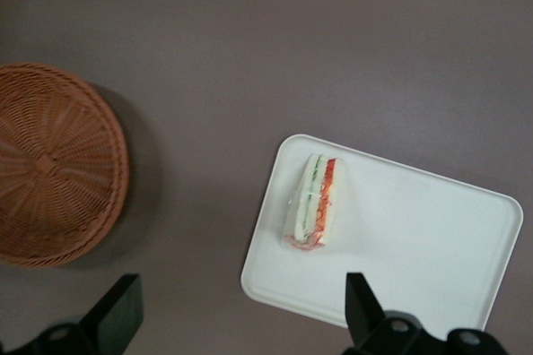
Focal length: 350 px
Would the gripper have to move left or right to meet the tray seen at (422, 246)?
Should be right.
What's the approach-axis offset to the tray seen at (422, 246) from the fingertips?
Roughly 0.348 m.
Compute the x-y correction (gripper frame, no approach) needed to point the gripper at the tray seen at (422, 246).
Go 0.217 m to the right and 0.138 m down.
